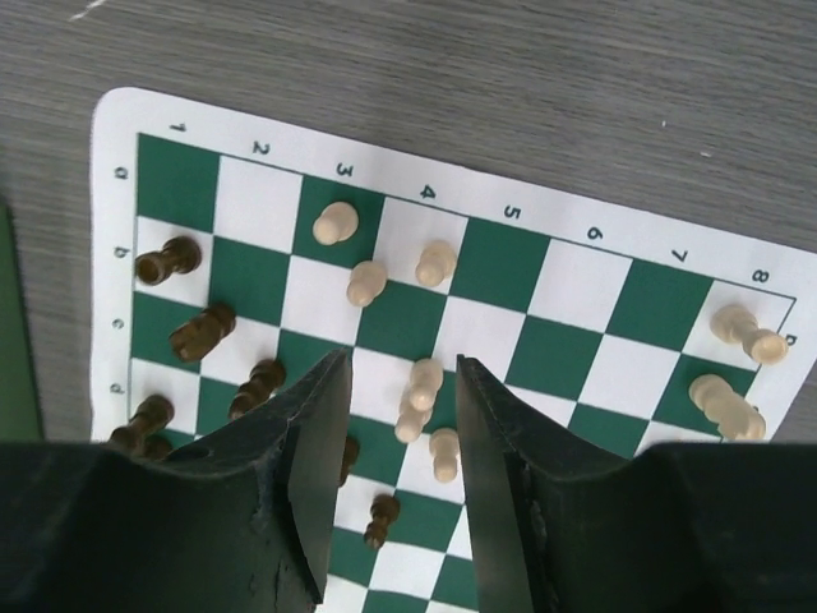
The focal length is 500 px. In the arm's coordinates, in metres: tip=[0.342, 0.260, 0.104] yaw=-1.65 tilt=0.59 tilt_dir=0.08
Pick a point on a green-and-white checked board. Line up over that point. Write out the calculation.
Green-and-white checked board: at (585, 299)
Where the gripper would land: (423, 294)
Offset right in the image ≈ 0.072 m
Offset up in the image ≈ 0.000 m
Image right, in the arm's axes = (cos(yaw), sin(yaw)) = (cos(-1.65), sin(-1.65)) = (-0.079, -0.997)
Image up, in the arm's axes = (-sin(yaw), cos(yaw)) = (0.997, -0.079)
Move = offset right * image right + offset up * image up = 0.072 * (-0.079, -0.997) + 0.000 * (0.997, -0.079) = (-0.006, -0.072) m
Goal = tip + move = (0.342, 0.260) + (-0.006, -0.072) = (0.336, 0.188) m
Distance to move = sqrt((-0.006)^2 + (-0.072)^2) = 0.072 m
Lined up before moving (within 0.02 m)? 0.072 >= 0.02, so no
